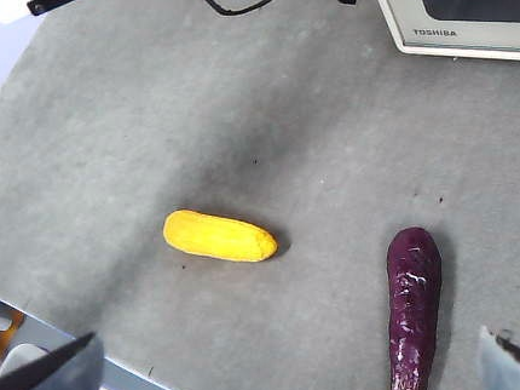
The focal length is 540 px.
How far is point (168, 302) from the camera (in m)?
0.578
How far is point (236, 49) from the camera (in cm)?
68.9
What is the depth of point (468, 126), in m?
0.508
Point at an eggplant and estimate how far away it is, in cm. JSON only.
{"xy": [414, 263], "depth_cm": 43.8}
